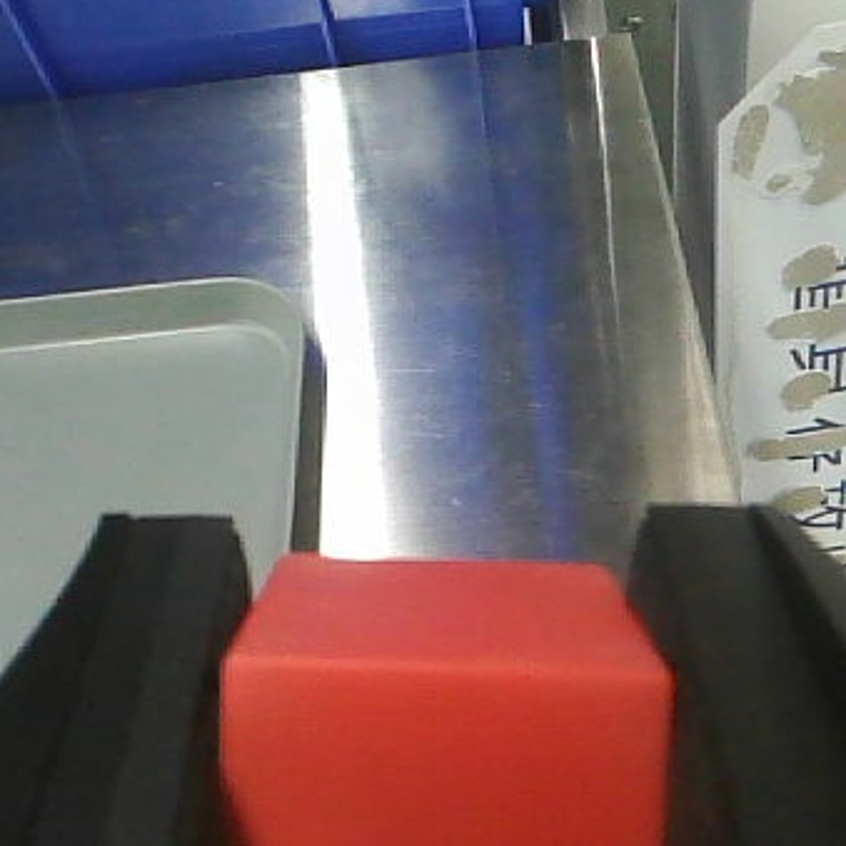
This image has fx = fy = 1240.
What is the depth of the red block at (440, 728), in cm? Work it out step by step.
Physical size: about 3.2 cm
Endpoints: (223, 728), (670, 728)
Size in the image = 670 - 223 = 447 px
Depth = focal length * physical size / size in the image = 1240 * 3.2 / 447 = 8.9 cm
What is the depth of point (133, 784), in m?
0.079
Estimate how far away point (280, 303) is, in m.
0.440
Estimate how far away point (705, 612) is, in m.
0.098
